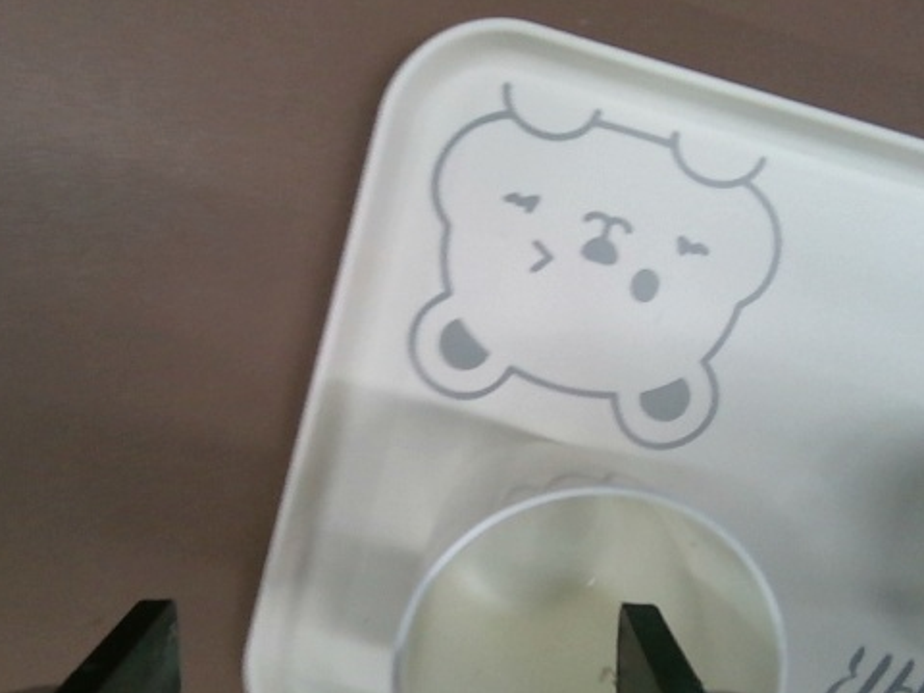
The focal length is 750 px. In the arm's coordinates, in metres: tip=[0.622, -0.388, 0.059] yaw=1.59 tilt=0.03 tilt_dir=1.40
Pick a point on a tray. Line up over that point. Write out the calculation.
Tray: at (770, 305)
Going straight down, the gripper lands at: (398, 644)
Gap right in the image ≈ 0.109 m
Gap up in the image ≈ 0.072 m
Image right, in the arm's axes = (cos(yaw), sin(yaw)) = (cos(1.59), sin(1.59)) = (-0.019, 1.000)
Image up, in the arm's axes = (-sin(yaw), cos(yaw)) = (-1.000, -0.019)
Move = gap right × image right + gap up × image up = 0.109 × (-0.019, 1.000) + 0.072 × (-1.000, -0.019) = (-0.074, 0.108) m
Goal = tip + move = (0.622, -0.388) + (-0.074, 0.108) = (0.548, -0.280) m
Length of the move = √((-0.074)² + 0.108²) = 0.131 m
Lined up before the move (within 0.02 m)? 0.131 ≥ 0.02, so no
